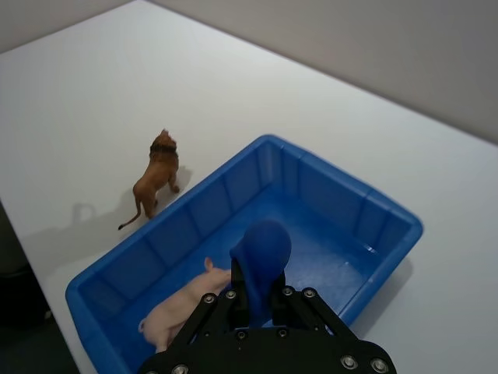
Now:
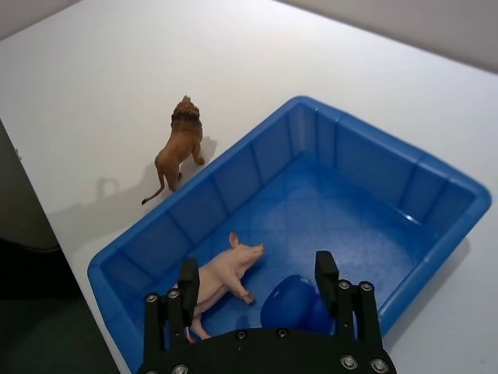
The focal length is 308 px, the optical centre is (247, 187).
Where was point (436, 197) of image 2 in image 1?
[381, 226]
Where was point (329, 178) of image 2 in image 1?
[293, 208]
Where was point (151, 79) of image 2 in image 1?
[130, 109]
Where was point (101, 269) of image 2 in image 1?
[79, 292]
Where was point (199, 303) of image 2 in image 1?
[174, 326]
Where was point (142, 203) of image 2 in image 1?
[119, 229]
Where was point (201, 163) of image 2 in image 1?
[177, 191]
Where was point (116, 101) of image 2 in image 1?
[95, 129]
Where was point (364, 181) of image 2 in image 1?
[324, 210]
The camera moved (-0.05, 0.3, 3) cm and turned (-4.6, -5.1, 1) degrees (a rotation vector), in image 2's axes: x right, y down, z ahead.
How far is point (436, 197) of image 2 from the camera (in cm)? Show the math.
Match in image 1: (381, 226)
Lens distortion: small
Corrected for the turn = (381, 226) rotated by (4.6, 5.1, -1) degrees = (414, 200)
Shift in x = 414 − 436 = -22 px
Pixels from centre = 414 − 247 = 167 px
Depth = (focal length × move right − pixels from centre × move ahead) / shift = (308 × (-0.05) − 167 × 3) / (-22) = (-15.4 − 501) / (-22) = -516.4 / (-22) = 23.5 cm
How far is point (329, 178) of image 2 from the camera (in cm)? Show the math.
Match in image 1: (293, 208)
Lens distortion: small
Corrected for the turn = (293, 208) rotated by (4.6, 5.1, -1) degrees = (322, 182)
Shift in x = 322 − 329 = -7 px, too small to triangulate
Depth ≈ 31.8 cm
